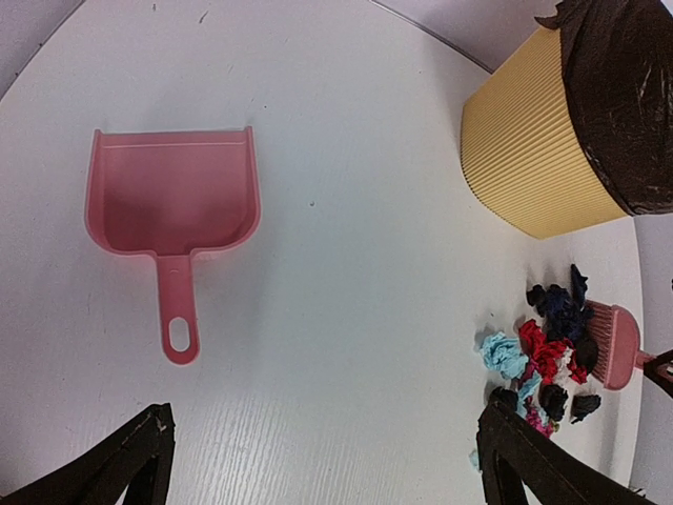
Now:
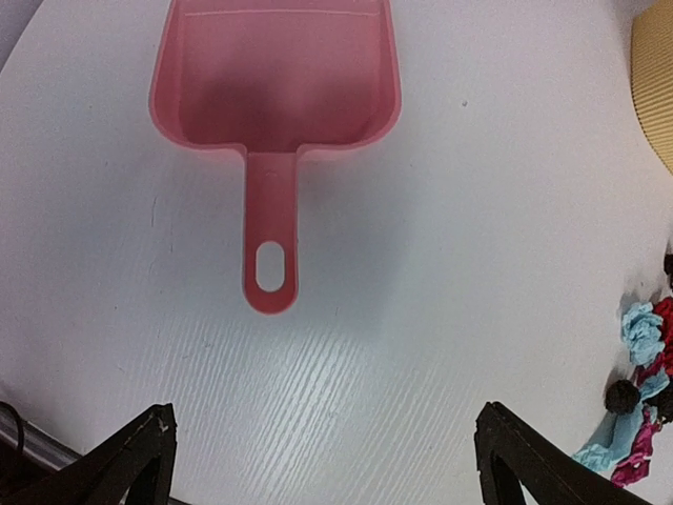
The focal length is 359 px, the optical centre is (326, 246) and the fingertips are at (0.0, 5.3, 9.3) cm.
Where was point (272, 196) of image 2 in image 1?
[176, 285]
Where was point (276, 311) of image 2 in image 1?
[186, 362]
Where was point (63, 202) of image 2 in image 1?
[17, 298]
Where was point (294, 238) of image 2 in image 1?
[194, 314]
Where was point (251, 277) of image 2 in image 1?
[167, 342]
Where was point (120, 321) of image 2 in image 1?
[68, 390]
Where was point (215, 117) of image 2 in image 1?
[131, 230]
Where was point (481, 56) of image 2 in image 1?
[325, 163]
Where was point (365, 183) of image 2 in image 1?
[241, 272]
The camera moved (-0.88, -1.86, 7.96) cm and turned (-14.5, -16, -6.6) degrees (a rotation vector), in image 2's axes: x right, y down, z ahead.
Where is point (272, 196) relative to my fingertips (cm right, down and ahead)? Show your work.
Same point in image 1: (176, 285)
Lens distortion: too large to triangulate
Depth by eye ≈ 17.0 cm
Right of the camera = (x - centre x) × depth / focal length = (272 - 326) × 17.0 / 359 = -2.6 cm
Down from the camera = (y - centre y) × depth / focal length = (196 - 246) × 17.0 / 359 = -2.4 cm
Offset = (right, down, depth) - fingertips = (-2.6, -2.4, 17.0) - (0.0, 5.3, 9.3) = (-2.6, -7.7, 7.7) cm
Between the fingers? no
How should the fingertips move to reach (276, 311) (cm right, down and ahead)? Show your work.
Same point in image 1: (186, 362)
Lens distortion: too large to triangulate
Depth by eye ≈ 15.5 cm
Right of the camera = (x - centre x) × depth / focal length = (276 - 326) × 15.5 / 359 = -2.2 cm
Down from the camera = (y - centre y) × depth / focal length = (311 - 246) × 15.5 / 359 = 2.8 cm
Offset = (right, down, depth) - fingertips = (-2.2, 2.8, 15.5) - (0.0, 5.3, 9.3) = (-2.2, -2.5, 6.2) cm
Between the fingers? no
